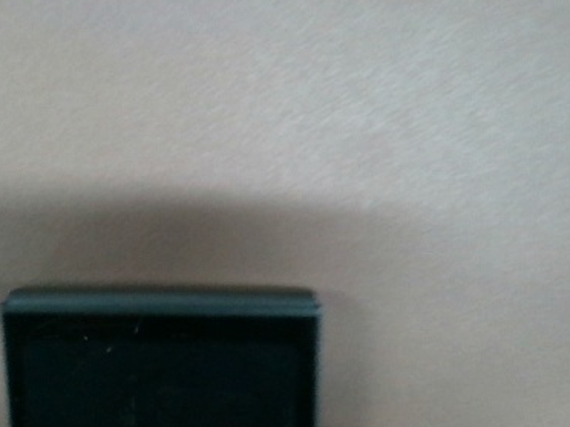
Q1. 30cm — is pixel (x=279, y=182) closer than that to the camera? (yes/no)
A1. yes

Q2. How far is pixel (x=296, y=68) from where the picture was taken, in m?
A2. Around 0.141m.

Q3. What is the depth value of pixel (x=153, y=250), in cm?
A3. About 14.1cm.

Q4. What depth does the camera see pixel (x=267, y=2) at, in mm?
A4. The camera is 140mm from pixel (x=267, y=2).

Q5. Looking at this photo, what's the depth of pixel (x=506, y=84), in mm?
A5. Roughly 145mm.

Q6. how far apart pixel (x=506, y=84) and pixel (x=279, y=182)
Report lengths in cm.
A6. 5.6cm

